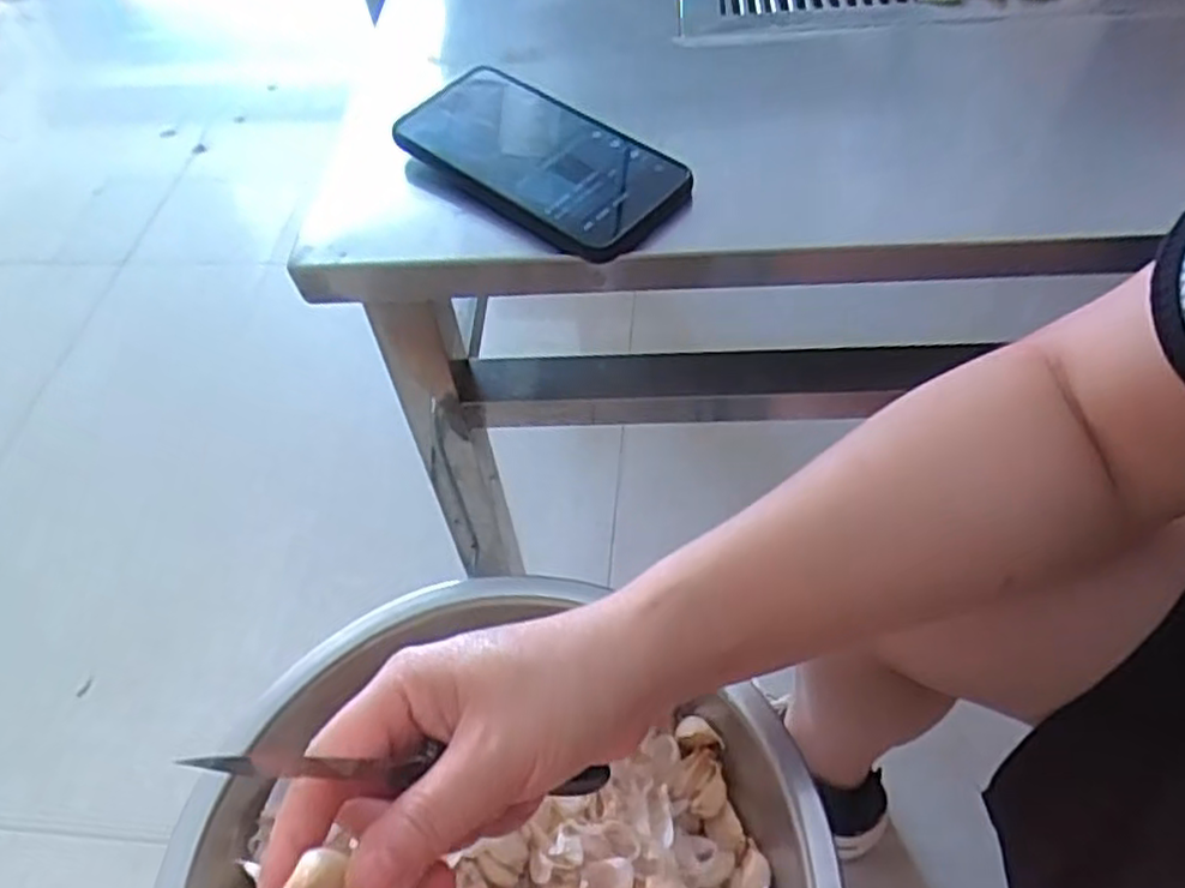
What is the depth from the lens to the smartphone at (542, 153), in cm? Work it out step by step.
Edge pixels: (420, 103), (660, 227)
True size parallel to the image plane ~ 13.8 cm
Size in the image = sqrt((660 - 420)**2 + (227 - 103)**2) = 270 px
Focal length ~ 850 px
Depth = focal length * true size / size in the image = 850 * 13.8 / 270 = 43.4 cm
